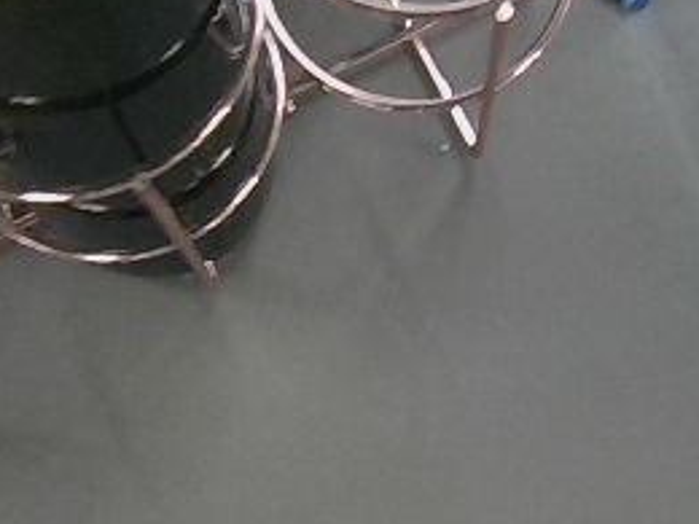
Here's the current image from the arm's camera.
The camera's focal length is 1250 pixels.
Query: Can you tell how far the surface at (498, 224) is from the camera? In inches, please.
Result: 15.1 inches
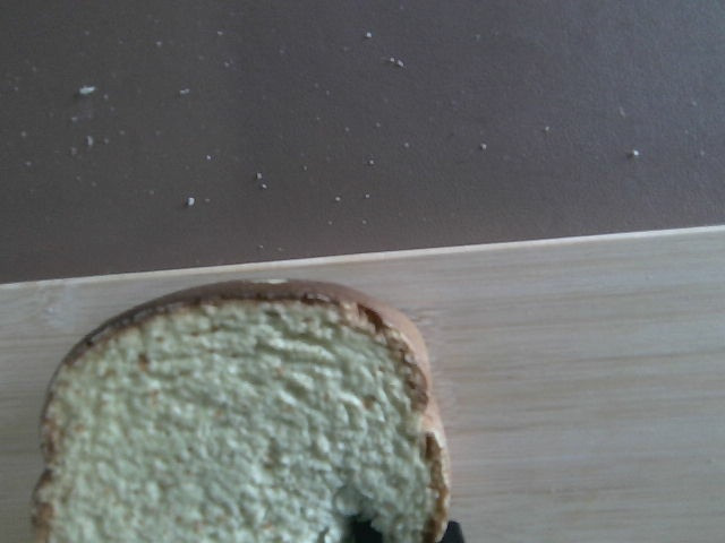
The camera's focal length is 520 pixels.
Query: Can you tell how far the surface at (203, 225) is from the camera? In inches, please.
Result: 6.7 inches
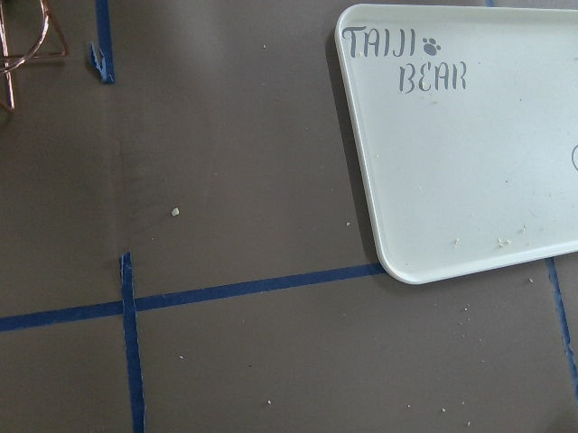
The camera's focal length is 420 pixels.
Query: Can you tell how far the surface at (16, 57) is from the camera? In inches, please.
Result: 12.4 inches
